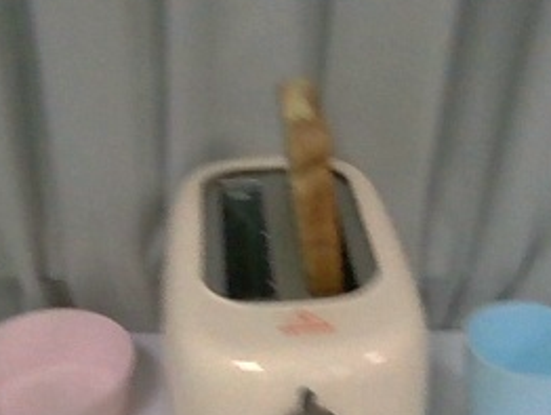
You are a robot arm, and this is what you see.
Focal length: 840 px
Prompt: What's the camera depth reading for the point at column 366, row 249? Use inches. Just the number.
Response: 17.6

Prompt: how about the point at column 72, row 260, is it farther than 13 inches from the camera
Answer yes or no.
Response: yes

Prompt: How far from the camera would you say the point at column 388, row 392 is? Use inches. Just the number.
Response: 14.6

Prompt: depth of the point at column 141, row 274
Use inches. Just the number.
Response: 23.6

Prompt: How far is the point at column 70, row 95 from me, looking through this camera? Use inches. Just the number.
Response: 20.4

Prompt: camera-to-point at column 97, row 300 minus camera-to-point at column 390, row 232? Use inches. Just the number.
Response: 5.7

